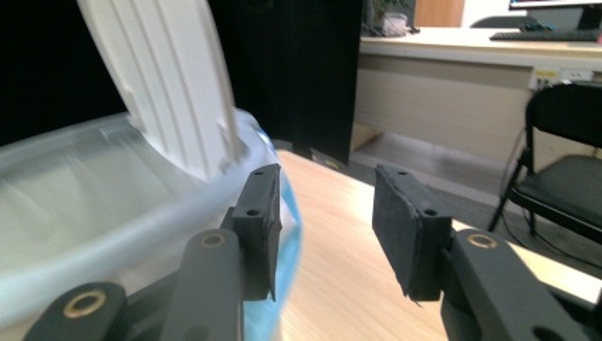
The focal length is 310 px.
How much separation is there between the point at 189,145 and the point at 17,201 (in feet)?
0.48

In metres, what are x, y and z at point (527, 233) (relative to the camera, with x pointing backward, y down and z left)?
(-1.278, 0.262, -0.952)

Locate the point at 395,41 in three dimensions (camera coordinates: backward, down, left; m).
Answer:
(-1.506, -0.634, -0.470)

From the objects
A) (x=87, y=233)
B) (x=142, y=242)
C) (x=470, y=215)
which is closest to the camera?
(x=142, y=242)

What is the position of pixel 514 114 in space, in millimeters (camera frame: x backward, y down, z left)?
(-1278, -237, -898)

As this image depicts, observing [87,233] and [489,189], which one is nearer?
[87,233]

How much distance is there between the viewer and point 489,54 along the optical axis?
1240mm

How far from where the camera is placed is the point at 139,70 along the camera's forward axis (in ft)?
0.73

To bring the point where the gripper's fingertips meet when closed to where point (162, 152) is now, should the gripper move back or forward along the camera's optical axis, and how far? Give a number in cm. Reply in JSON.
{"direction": "forward", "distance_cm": 15.2}

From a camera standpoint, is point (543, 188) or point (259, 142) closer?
point (259, 142)

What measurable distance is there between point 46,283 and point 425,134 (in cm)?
168.9

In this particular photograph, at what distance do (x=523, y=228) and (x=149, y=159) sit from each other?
1.52 m

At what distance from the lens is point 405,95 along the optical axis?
159.2 centimetres

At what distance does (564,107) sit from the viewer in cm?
74.0

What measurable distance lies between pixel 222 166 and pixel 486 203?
1.65 meters

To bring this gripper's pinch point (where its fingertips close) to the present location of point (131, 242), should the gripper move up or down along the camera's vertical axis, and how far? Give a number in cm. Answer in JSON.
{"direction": "down", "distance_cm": 2.2}

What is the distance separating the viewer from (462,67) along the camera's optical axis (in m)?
1.34

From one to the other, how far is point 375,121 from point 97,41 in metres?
1.67

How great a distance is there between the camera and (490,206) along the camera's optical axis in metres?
1.49

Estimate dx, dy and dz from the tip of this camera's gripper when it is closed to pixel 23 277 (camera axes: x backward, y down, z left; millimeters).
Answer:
(-3, 32, 113)

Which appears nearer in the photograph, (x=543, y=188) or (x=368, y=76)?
(x=543, y=188)

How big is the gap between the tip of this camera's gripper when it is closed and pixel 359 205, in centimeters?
44.1

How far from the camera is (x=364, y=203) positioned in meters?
0.54

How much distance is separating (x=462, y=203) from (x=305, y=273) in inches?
54.10

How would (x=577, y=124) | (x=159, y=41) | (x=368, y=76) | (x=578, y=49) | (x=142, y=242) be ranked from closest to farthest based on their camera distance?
(x=142, y=242) < (x=159, y=41) < (x=577, y=124) < (x=578, y=49) < (x=368, y=76)

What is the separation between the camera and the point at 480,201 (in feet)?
5.07

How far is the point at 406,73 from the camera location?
1530 mm
